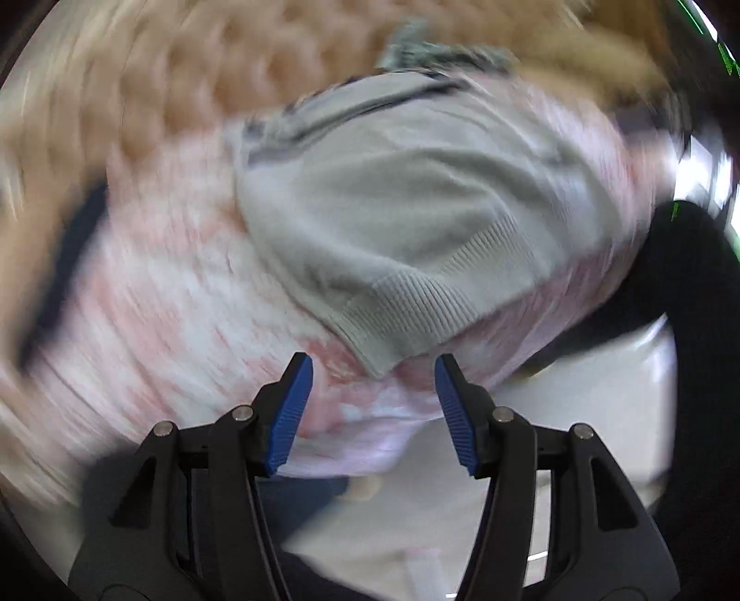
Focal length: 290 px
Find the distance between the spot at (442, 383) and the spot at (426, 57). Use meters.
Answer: About 0.714 m
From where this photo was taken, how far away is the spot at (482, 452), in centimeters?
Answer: About 6.3 cm
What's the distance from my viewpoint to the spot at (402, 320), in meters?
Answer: About 0.176 m
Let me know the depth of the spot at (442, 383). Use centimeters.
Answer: About 10.3 cm
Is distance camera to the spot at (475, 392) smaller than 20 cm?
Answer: Yes
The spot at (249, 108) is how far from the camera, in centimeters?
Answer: About 49.9 cm
